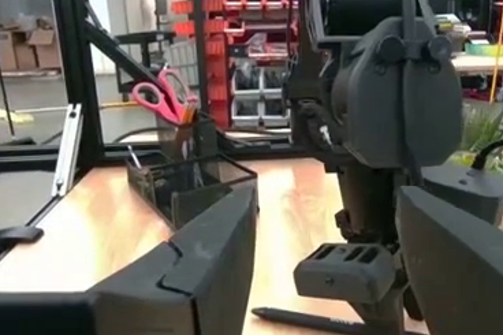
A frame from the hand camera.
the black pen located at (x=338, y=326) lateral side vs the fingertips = right
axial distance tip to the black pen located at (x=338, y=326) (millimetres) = 170
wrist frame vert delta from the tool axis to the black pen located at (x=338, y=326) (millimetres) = down 207
